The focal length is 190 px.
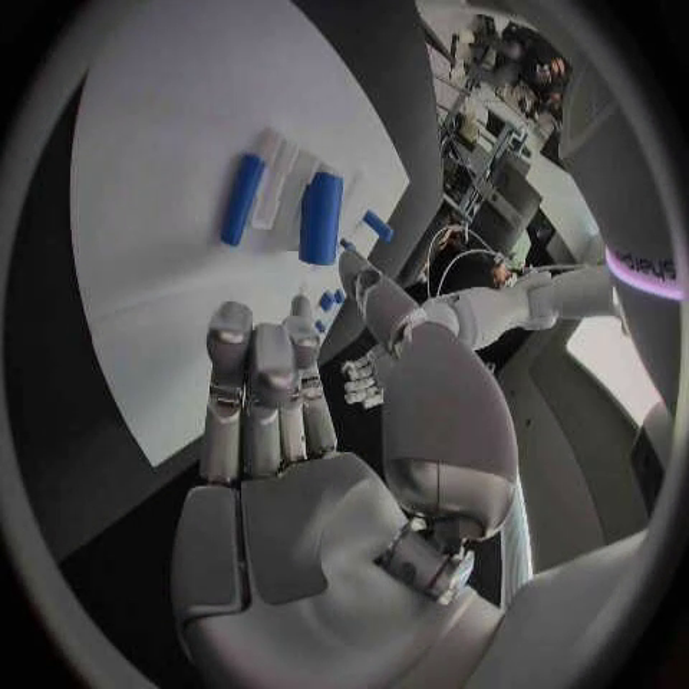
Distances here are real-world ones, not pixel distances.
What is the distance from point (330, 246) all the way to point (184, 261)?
11.4cm

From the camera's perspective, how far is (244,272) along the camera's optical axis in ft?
0.496

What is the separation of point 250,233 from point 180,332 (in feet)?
0.274

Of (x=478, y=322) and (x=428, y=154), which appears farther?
(x=478, y=322)

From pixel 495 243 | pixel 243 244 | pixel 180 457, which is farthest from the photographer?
pixel 495 243

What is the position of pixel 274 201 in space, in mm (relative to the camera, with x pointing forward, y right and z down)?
(124, -48, -84)

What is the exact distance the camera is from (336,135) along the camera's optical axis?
125 millimetres

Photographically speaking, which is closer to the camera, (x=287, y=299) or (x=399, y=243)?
(x=287, y=299)

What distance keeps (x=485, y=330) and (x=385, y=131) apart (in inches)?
13.48

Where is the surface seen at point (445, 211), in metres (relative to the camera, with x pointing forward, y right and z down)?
(1.069, 0.716, -0.709)

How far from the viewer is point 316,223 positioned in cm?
14.5

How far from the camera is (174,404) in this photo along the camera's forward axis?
0.485 ft

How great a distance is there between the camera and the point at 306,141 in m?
0.112

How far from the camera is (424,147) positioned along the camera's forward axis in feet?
0.782

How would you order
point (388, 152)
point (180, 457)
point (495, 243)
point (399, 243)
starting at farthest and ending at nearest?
point (495, 243), point (399, 243), point (180, 457), point (388, 152)

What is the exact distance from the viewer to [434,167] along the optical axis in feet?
1.030

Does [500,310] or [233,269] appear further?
[500,310]

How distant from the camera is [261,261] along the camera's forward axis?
0.526 ft

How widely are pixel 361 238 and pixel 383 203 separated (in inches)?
2.27

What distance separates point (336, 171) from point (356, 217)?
0.248 feet

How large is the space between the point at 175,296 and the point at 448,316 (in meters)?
0.386

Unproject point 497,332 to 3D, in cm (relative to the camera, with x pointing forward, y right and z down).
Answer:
(31.9, 32.5, -1.8)

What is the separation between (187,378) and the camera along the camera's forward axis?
14.8 centimetres
